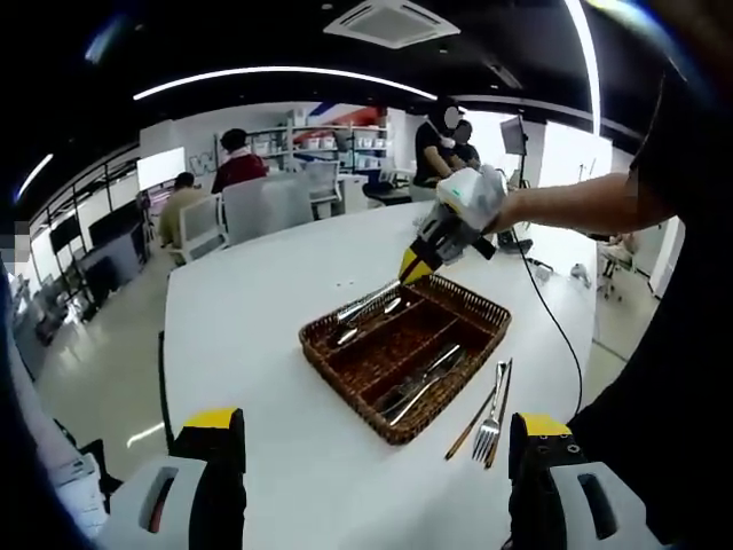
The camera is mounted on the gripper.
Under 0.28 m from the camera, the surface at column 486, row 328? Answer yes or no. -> no
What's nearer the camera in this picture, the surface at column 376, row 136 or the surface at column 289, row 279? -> the surface at column 289, row 279
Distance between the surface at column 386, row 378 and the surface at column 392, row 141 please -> ~5.96 m
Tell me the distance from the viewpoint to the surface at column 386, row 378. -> ~0.35 m
